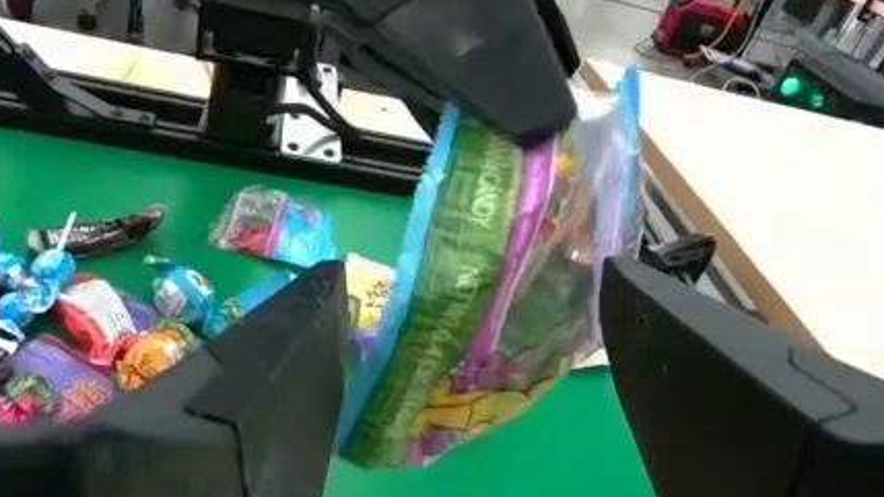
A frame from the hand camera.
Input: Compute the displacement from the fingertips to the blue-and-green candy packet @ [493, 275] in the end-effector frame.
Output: 0.004 m to the right, then 0.005 m up, then 0.000 m back.
